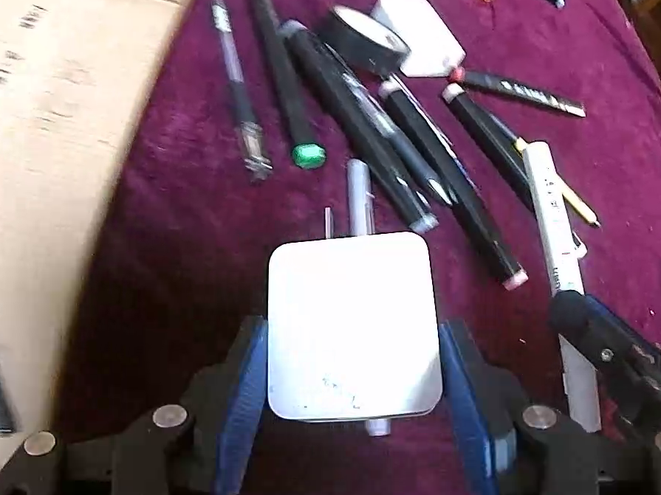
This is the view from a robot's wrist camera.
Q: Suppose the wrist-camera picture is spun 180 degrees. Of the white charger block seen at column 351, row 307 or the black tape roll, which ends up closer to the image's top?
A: the white charger block
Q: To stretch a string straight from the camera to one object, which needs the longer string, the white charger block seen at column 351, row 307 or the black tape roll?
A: the black tape roll
